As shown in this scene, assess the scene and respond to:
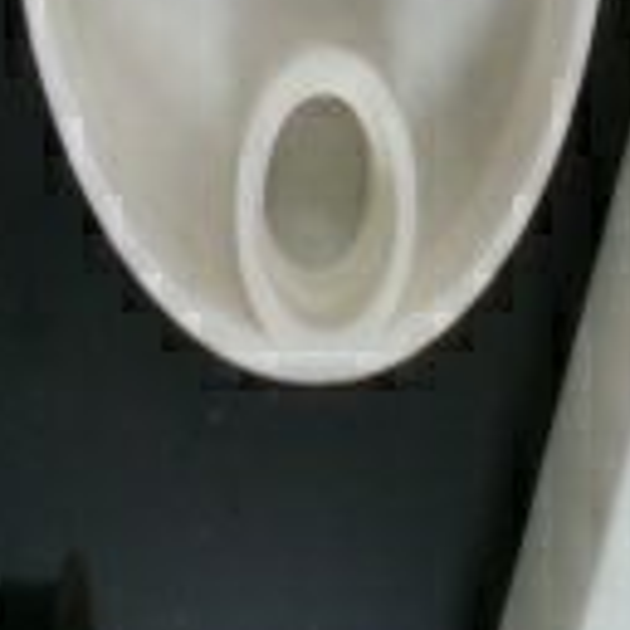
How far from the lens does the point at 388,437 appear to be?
0.17 m

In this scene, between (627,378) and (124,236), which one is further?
(627,378)

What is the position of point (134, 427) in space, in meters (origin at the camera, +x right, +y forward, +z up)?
(-0.038, 0.168, -0.013)

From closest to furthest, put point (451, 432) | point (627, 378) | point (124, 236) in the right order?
point (124, 236)
point (627, 378)
point (451, 432)

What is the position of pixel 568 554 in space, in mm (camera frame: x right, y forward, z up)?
(53, 162, -28)

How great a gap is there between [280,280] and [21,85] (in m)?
0.06

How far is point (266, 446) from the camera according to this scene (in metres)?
0.17

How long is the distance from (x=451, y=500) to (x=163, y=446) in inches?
2.55

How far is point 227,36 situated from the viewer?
0.15 metres

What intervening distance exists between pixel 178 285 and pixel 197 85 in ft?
0.09

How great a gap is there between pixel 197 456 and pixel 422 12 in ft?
0.24

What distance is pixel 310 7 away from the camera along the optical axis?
0.499 feet

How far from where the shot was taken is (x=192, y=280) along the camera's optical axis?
0.14 m

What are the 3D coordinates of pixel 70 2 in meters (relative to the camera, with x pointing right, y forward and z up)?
(-0.045, 0.143, 0.032)

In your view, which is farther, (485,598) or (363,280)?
(485,598)

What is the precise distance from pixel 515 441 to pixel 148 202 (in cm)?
8.8

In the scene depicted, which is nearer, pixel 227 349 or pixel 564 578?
pixel 227 349

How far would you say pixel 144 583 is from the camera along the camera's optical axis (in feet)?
0.57

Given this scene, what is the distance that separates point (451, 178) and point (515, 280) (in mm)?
25

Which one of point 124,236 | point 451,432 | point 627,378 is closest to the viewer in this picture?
point 124,236

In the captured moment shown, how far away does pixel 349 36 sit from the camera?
0.15 metres

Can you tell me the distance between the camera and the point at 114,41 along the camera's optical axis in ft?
0.49

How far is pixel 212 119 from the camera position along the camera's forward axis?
0.15 metres
